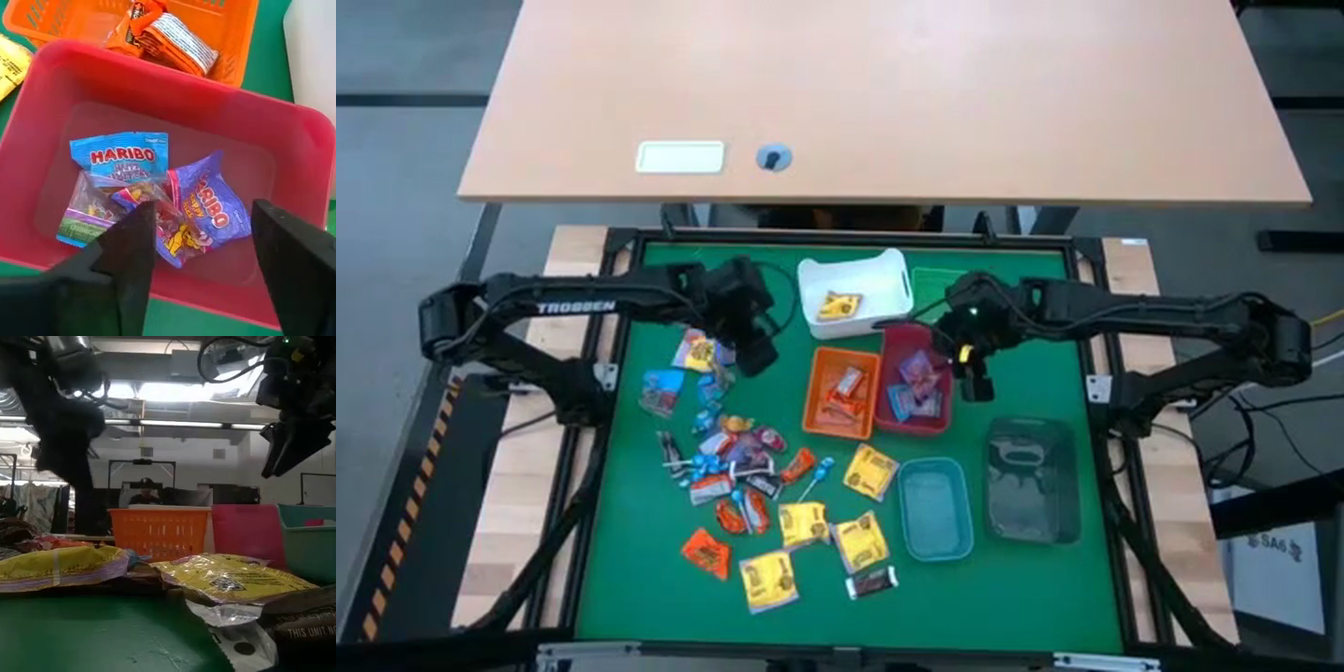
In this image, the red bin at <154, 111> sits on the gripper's left.
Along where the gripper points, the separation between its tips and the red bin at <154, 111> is 132 millimeters.
